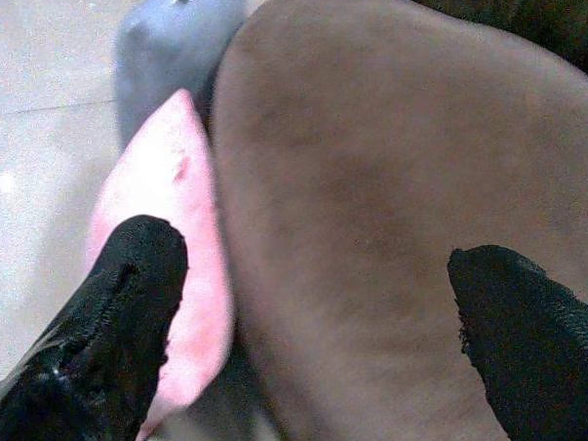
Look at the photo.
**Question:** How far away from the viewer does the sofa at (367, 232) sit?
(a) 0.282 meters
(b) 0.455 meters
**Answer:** (a) 0.282 meters

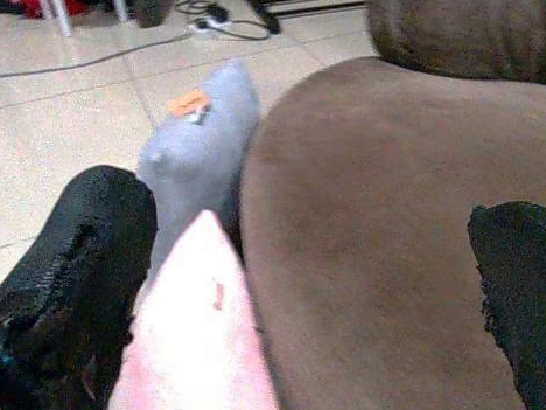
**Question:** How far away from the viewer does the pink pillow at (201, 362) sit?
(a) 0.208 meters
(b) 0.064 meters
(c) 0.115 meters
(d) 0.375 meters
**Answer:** (d) 0.375 meters

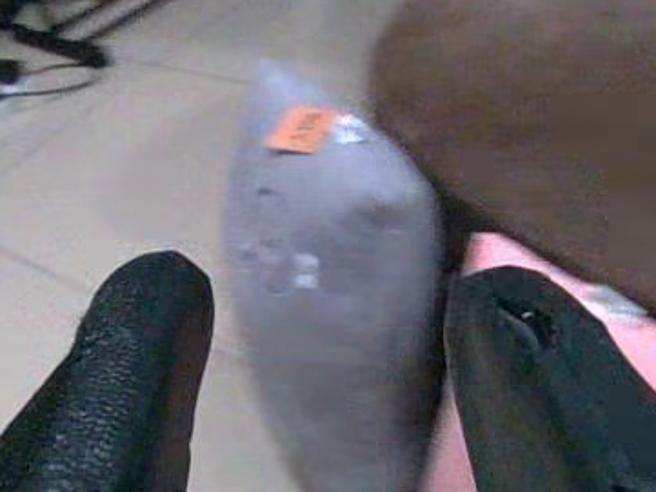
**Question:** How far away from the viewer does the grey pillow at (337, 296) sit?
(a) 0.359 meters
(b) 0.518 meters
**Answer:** (b) 0.518 meters

